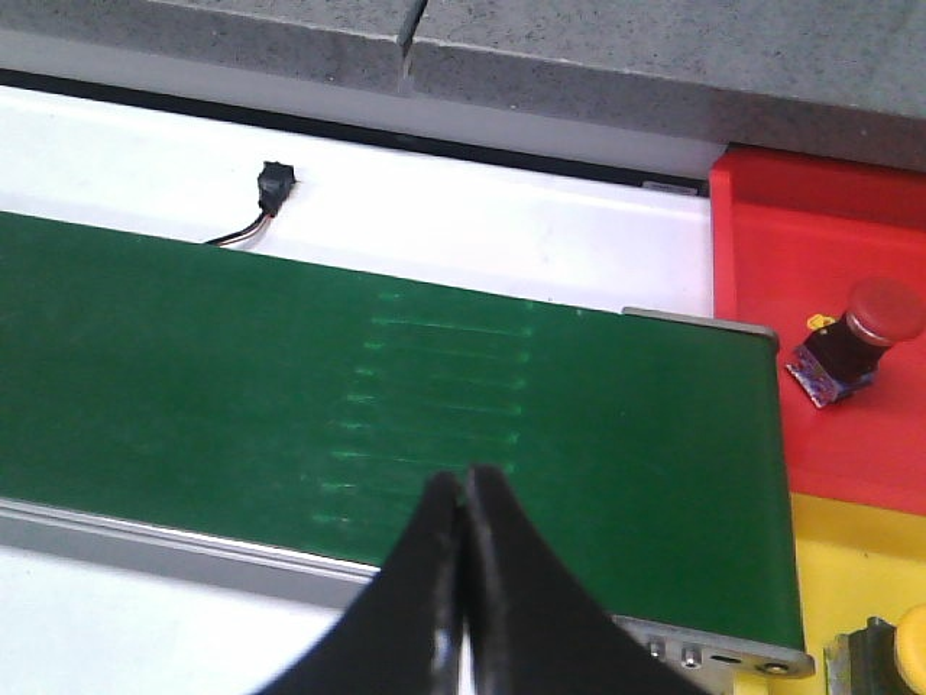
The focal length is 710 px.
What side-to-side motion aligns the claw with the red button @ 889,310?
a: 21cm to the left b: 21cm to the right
b
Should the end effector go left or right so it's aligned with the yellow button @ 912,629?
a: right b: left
a
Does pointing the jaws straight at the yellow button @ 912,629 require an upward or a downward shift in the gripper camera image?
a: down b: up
a
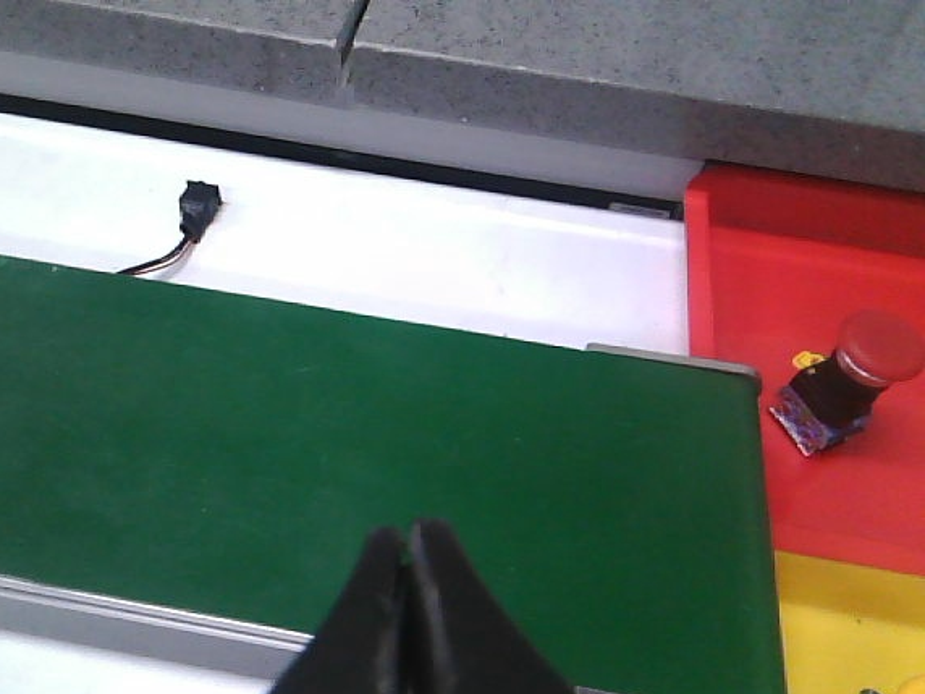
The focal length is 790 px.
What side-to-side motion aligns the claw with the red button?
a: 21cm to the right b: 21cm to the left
a
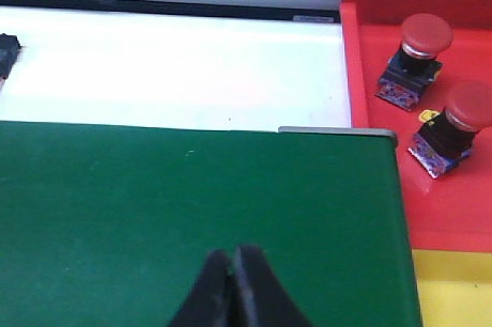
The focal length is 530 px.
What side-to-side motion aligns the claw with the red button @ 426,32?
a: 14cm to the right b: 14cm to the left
a
